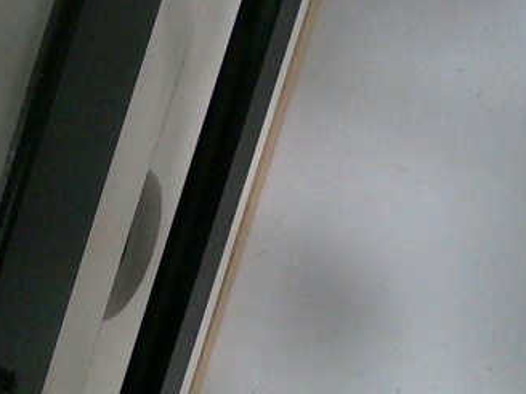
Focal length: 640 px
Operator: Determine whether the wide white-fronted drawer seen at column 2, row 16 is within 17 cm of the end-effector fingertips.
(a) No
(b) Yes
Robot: b
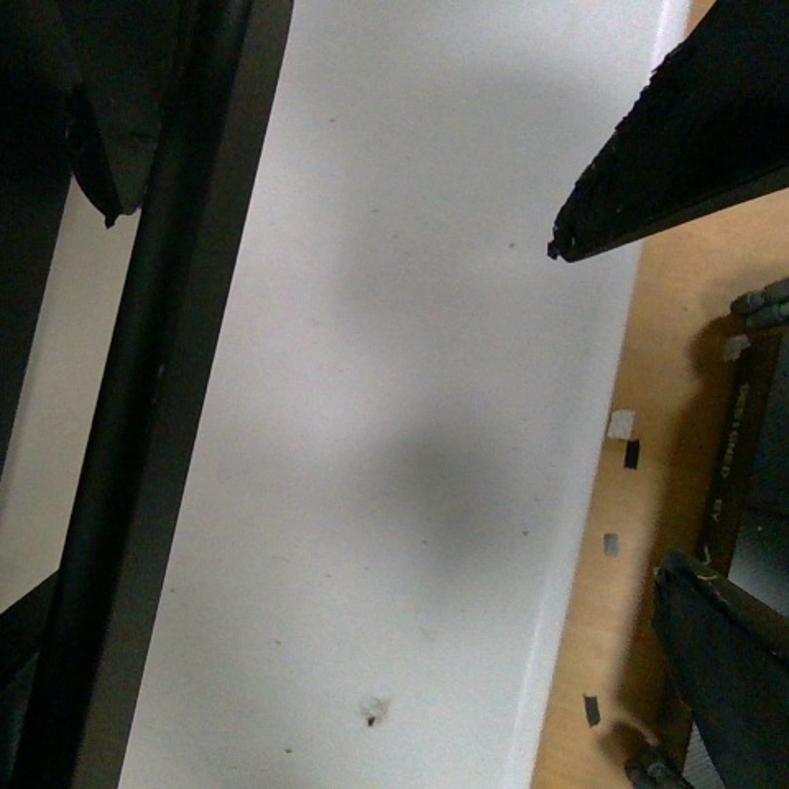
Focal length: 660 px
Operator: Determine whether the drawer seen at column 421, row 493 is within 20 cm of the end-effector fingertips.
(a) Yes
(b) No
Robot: a
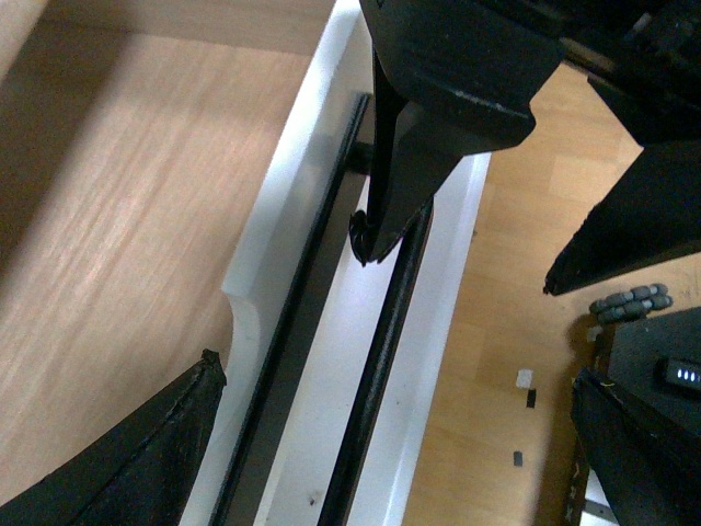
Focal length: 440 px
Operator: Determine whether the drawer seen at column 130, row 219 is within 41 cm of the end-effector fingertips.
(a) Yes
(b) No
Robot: a
